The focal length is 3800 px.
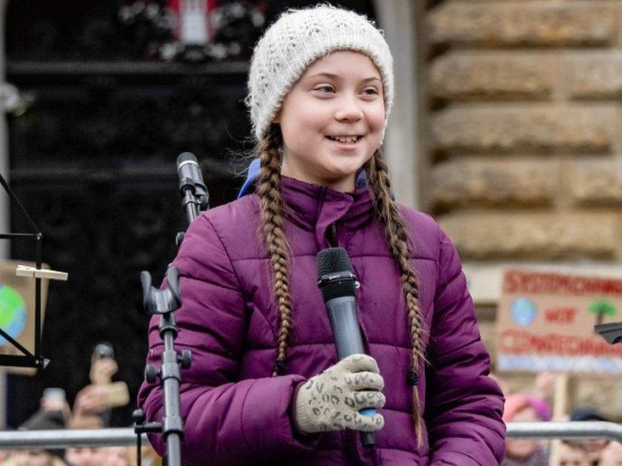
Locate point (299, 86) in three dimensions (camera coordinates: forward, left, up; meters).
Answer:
(6.62, 0.02, 0.26)

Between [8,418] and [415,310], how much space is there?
43.9 ft

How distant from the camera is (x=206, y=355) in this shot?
630 centimetres

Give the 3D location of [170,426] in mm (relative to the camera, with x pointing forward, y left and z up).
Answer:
(5956, 220, -304)

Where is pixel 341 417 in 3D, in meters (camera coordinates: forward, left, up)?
(5.98, -0.05, -0.29)

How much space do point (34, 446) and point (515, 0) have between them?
10.0 m

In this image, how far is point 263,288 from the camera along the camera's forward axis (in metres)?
6.36

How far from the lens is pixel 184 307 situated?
6362 mm

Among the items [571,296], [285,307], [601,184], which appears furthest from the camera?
[601,184]

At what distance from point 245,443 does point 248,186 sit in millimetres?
842

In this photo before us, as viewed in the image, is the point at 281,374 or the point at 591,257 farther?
the point at 591,257

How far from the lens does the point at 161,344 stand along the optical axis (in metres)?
6.24

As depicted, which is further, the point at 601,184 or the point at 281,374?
the point at 601,184

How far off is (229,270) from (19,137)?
1411cm

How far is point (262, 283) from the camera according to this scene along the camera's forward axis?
636 cm

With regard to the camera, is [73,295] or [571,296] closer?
[571,296]

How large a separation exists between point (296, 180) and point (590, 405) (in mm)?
11799

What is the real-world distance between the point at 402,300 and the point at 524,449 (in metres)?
6.52

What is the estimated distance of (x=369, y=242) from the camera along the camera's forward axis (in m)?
6.57

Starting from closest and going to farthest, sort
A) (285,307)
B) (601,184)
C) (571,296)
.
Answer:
(285,307)
(571,296)
(601,184)

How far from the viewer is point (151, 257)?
20.3 metres

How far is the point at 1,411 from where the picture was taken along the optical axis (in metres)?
19.6

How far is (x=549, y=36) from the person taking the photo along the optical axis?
19161 mm
